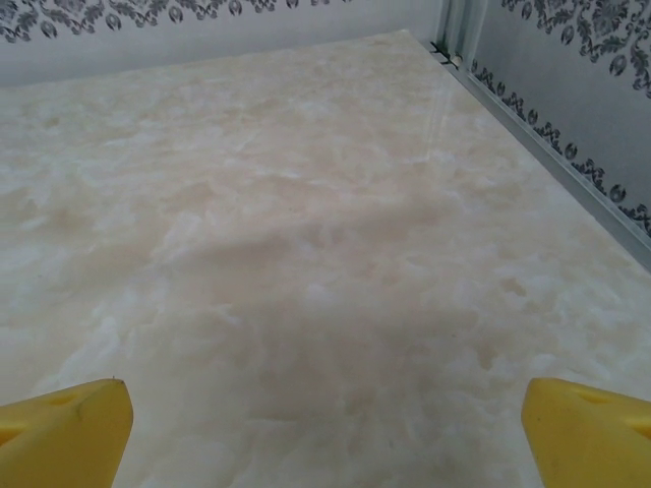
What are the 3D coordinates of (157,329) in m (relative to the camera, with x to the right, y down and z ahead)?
(-0.090, 0.043, 0.212)

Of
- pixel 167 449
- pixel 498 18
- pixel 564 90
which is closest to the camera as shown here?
pixel 167 449

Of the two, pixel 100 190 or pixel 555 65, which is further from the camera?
pixel 555 65

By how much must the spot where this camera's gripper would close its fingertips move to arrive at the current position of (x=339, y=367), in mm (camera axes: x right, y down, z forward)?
(6, 23, 102)

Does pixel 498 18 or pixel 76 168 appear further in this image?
pixel 498 18

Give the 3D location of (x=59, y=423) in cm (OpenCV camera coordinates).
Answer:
(-4.7, 3.1, 7.1)

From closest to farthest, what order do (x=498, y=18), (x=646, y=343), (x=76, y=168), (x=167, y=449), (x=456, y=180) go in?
(x=167, y=449)
(x=646, y=343)
(x=456, y=180)
(x=76, y=168)
(x=498, y=18)

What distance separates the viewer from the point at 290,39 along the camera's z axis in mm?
444

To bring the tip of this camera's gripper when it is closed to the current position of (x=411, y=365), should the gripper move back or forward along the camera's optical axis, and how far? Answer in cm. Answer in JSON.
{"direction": "forward", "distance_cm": 10.2}

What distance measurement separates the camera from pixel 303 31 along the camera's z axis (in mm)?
441

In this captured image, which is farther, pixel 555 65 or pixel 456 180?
pixel 555 65

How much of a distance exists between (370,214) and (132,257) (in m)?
0.152

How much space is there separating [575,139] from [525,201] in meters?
0.137

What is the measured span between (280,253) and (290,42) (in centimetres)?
31.1

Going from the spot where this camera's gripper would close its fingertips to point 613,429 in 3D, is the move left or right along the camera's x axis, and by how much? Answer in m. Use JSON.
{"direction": "right", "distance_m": 0.048}

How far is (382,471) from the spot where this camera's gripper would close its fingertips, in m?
0.095

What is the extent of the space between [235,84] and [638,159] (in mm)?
346

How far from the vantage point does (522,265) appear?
234 mm

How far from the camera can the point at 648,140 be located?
0.289 meters

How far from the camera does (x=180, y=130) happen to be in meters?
0.335

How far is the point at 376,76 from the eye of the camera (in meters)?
0.388

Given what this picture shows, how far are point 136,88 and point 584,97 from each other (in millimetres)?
405

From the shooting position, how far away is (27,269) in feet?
0.789

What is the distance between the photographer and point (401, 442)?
17.2 cm

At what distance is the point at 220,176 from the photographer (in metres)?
0.294

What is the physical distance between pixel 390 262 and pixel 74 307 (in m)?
0.181

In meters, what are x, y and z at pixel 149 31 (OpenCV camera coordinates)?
(-0.180, -0.221, 0.403)
